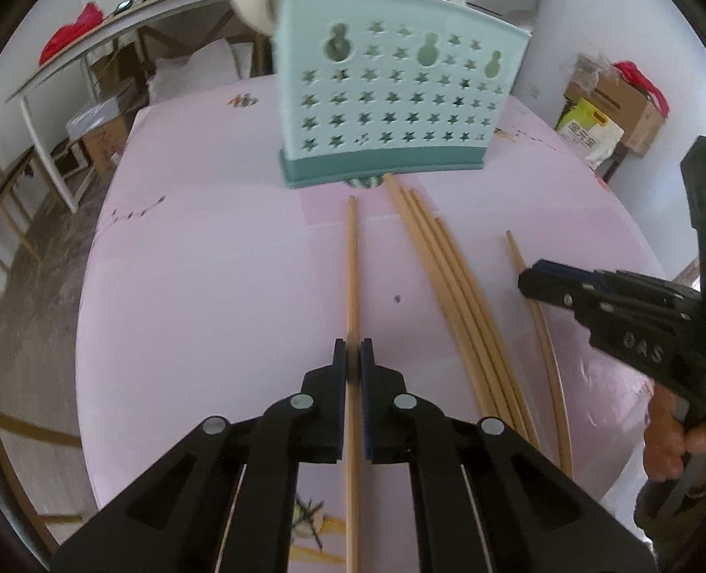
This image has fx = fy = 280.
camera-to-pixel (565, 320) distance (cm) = 15
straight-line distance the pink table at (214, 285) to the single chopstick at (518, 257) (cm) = 19
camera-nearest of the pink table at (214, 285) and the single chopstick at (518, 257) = pink table
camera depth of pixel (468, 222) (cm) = 19
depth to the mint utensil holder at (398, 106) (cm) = 16
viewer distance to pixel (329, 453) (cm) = 6
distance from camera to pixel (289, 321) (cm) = 14
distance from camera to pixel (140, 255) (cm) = 15
